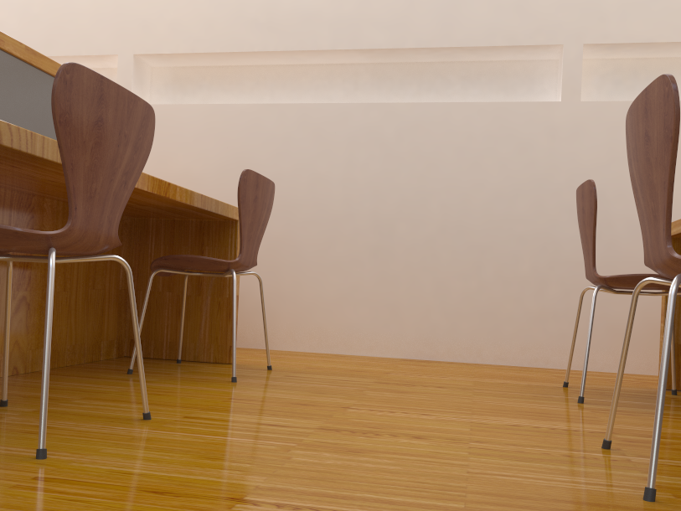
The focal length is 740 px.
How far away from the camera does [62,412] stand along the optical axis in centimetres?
165

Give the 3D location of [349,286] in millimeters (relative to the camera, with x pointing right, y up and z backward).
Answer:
(44, -147, -3552)

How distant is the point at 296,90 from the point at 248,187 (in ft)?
5.23

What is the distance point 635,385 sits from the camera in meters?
2.83

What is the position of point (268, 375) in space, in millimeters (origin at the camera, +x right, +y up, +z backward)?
(-249, -415, -2548)

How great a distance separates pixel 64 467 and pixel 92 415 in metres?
0.47

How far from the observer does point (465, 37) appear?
3.52 metres

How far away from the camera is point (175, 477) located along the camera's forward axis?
115 centimetres

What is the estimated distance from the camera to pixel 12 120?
2256 mm

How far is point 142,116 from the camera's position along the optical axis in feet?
5.10

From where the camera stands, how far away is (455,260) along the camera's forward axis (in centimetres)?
347

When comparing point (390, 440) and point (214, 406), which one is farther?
point (214, 406)

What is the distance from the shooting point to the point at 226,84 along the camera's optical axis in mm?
3954

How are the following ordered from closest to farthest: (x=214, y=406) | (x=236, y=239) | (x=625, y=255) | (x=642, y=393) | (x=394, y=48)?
(x=214, y=406) → (x=642, y=393) → (x=236, y=239) → (x=625, y=255) → (x=394, y=48)

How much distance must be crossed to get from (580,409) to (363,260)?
158 centimetres

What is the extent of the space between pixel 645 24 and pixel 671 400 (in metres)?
1.77

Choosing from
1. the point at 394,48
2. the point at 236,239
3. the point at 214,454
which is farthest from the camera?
the point at 394,48

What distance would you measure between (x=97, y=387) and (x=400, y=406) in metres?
0.85

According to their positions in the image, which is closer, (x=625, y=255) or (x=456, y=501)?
(x=456, y=501)

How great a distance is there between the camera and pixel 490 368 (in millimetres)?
3235

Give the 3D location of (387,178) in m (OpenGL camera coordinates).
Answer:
(0.22, 0.37, -3.55)

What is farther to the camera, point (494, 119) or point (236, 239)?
point (494, 119)

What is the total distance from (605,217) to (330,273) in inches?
50.1
